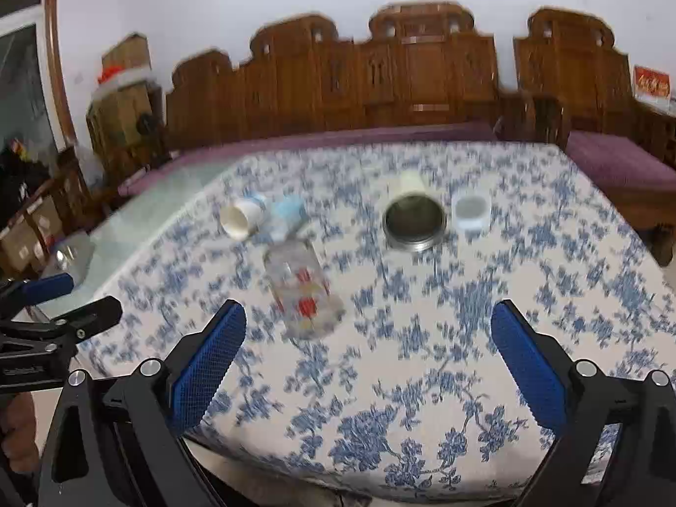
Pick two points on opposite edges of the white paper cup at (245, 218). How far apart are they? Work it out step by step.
Physical size ≈ 6.4 cm
Edges: (238, 200), (251, 234)
Size in the image = sqrt((251 - 238)^2 + (234 - 200)^2) = 36 px
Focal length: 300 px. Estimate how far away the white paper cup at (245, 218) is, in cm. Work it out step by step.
Distance from the camera = focal length * physical size / size in the image = 300 * 6.4 / 36 = 53.3 cm
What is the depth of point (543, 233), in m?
0.432
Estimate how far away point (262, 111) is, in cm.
159.1
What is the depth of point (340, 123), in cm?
151.2
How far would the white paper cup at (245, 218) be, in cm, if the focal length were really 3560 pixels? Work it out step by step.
Distance from the camera = focal length * physical size / size in the image = 3560 * 6.4 / 36 = 632.9 cm
